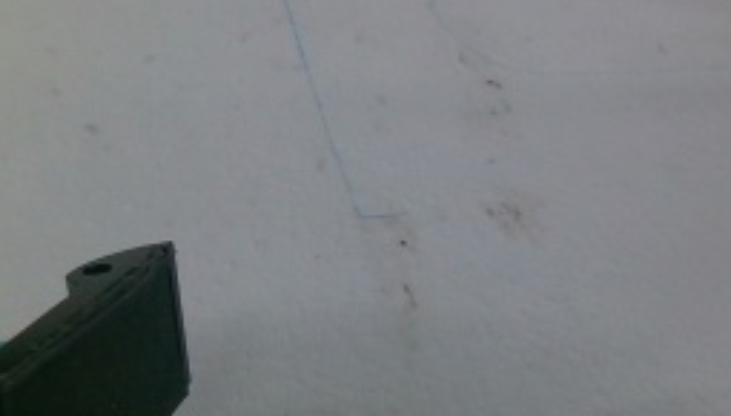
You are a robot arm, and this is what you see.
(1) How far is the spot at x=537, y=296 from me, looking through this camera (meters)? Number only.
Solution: 0.159
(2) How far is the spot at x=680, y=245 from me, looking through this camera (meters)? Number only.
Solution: 0.178
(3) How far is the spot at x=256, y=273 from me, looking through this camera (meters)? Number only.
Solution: 0.151
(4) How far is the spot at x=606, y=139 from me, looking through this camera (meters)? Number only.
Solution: 0.202
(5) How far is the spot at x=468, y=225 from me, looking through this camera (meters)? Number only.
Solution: 0.170
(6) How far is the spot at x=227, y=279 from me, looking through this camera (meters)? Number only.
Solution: 0.149
